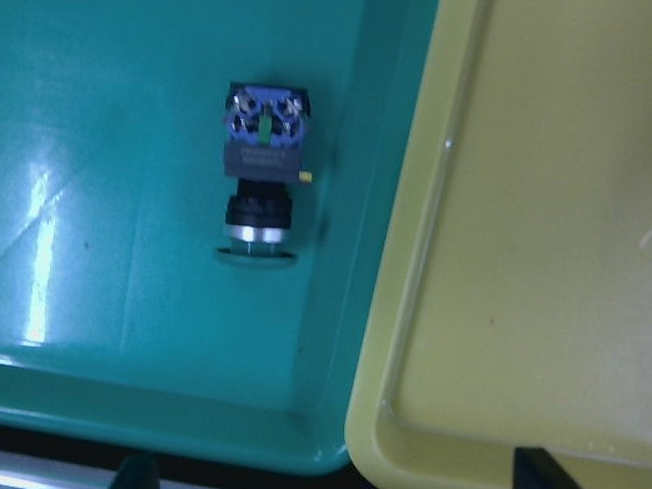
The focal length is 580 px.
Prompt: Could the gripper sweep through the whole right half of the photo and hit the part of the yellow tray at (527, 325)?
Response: yes

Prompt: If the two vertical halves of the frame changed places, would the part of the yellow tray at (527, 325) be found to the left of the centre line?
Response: yes

